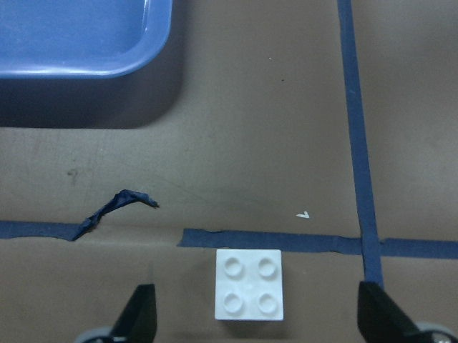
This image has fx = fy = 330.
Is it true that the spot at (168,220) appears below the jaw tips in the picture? No.
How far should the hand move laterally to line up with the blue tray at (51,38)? 135 mm to the left, approximately.
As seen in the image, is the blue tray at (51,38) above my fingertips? Yes.
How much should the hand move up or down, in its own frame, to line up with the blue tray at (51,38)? 141 mm up.
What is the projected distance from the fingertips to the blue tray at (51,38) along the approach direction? Estimated 83 mm.
